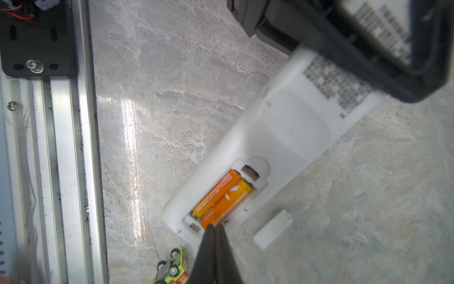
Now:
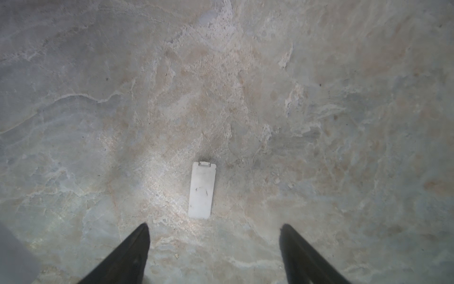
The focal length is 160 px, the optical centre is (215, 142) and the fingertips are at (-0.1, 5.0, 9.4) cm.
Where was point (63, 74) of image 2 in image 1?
[250, 96]
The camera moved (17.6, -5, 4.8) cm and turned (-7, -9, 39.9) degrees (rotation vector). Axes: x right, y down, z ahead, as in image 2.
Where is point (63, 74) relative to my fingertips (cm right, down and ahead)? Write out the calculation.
Same point in image 1: (250, 96)
Lens distortion: small
With the camera's turn undone = (250, 96) rotated by (7, 9, -39.9) degrees = (229, 52)
Parallax in x = 229 − 63 = 166 px
Pixels from centre = 229 − 215 = 14 px
Depth = (focal length × move right − pixels from centre × move ahead) / parallax = (160 × 17.6 − 14 × 4.8) / 166 = (2816 − 67.2) / 166 = 2748.8 / 166 = 16.6 cm
Right of the camera ≈ -15.8 cm
Down from the camera ≈ -6.7 cm
From the fingertips = (right, down, depth) − fingertips = (-15.8, -6.7, 16.6) − (-0.1, 5.0, 9.4) = (-15.7, -11.7, 7.2) cm
Between the fingers? no
